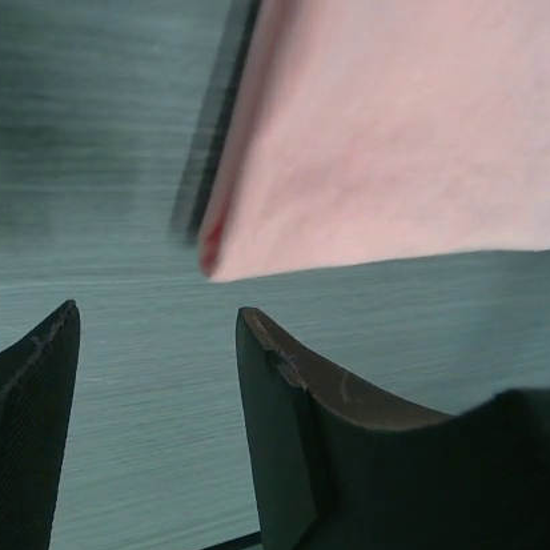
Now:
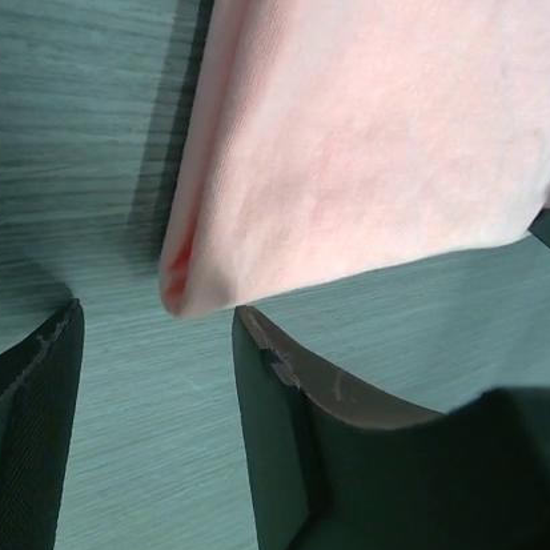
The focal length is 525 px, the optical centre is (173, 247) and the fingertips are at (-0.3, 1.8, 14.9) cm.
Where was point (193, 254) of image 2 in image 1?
[225, 229]
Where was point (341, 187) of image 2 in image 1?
[363, 181]
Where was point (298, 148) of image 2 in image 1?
[324, 145]
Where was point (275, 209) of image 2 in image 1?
[298, 196]
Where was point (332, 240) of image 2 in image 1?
[352, 228]
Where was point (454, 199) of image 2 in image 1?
[481, 201]
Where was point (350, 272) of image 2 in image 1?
[370, 259]
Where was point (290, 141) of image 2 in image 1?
[316, 139]
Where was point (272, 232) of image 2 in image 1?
[295, 216]
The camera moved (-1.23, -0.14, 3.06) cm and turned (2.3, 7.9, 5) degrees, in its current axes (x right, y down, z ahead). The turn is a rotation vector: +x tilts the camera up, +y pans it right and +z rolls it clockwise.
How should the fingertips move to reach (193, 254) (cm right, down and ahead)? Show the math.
Match in image 1: (225, 229)
Lens distortion: small
Without the rotation = (225, 229) rotated by (-2.3, -7.9, -5) degrees = (152, 249)
Parallax in x = 152 - 193 = -41 px
Pixels from centre = 152 - 173 = -21 px
Depth = (focal length * move right - pixels from centre * move ahead) / parallax = (525 * (-1.23) - (-21) * 3.06) / (-41) = (-645.75 - (-64.26)) / (-41) = -581.49 / (-41) = 14.2 cm
Right of the camera = (x - centre x) * depth / focal length = (193 - 173) * 14.2 / 525 = 0.5 cm
Down from the camera = (y - centre y) * depth / focal length = (254 - 247) * 14.2 / 525 = 0.2 cm
Offset = (right, down, depth) - fingertips = (0.5, 0.2, 14.2) - (-0.3, 1.8, 14.9) = (0.8, -1.6, -0.7) cm
Would the fingertips close on that exact spot? maybe
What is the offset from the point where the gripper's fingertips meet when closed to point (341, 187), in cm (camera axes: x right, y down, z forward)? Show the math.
Match in image 1: (363, 181)
Lens distortion: small
Without the rotation = (363, 181) rotated by (-2.3, -7.9, -5) degrees = (279, 192)
Parallax in x = 279 - 341 = -62 px
Pixels from centre = 279 - 173 = 106 px
Depth = (focal length * move right - pixels from centre * move ahead) / parallax = (525 * (-1.23) - 106 * 3.06) / (-62) = (-645.75 - 324.36) / (-62) = -970.11 / (-62) = 15.6 cm
Right of the camera = (x - centre x) * depth / focal length = (341 - 173) * 15.6 / 525 = 5.0 cm
Down from the camera = (y - centre y) * depth / focal length = (187 - 247) * 15.6 / 525 = -1.8 cm
Offset = (right, down, depth) - fingertips = (5.0, -1.8, 15.6) - (-0.3, 1.8, 14.9) = (5.3, -3.6, 0.7) cm
Would the fingertips close on that exact spot? no
